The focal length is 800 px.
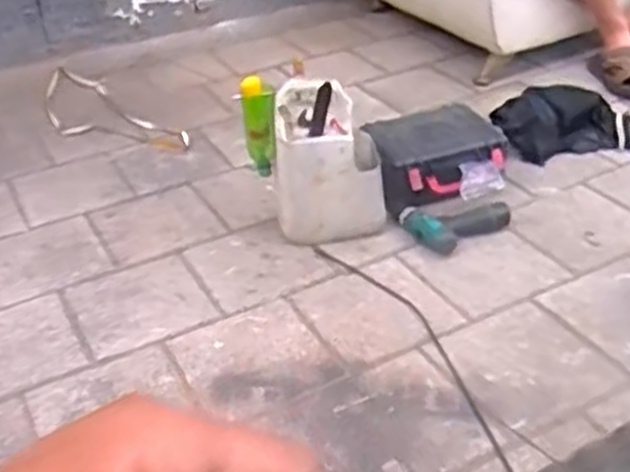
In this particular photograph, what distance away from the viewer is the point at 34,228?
1655 mm

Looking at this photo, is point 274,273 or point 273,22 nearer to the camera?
point 274,273

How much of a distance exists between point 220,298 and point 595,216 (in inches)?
29.60

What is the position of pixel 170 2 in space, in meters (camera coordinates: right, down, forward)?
(-0.434, -0.700, 2.370)

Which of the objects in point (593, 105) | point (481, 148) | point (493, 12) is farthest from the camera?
point (493, 12)

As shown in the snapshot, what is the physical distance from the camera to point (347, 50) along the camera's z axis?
7.568 feet

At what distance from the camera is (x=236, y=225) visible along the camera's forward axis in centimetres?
163.5

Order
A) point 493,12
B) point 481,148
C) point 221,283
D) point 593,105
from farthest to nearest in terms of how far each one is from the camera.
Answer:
point 493,12
point 593,105
point 481,148
point 221,283

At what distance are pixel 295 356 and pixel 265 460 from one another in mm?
1140

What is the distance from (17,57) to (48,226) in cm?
81.9

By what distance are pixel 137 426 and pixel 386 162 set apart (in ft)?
4.658

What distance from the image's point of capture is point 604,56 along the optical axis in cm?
207.2

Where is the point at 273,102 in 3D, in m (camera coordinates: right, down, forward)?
(-0.074, -0.239, 1.426)

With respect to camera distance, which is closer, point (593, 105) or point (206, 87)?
point (593, 105)

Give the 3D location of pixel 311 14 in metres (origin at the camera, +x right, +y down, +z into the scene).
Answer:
(-0.011, -0.685, 2.462)

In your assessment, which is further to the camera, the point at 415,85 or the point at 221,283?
the point at 415,85

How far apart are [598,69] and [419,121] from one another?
25.85 inches

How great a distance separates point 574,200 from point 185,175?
85.5 centimetres

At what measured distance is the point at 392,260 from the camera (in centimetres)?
151.7

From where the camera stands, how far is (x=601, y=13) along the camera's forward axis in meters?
2.071

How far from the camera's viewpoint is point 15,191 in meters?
1.739

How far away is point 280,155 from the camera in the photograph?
1.470m

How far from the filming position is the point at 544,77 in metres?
2.050
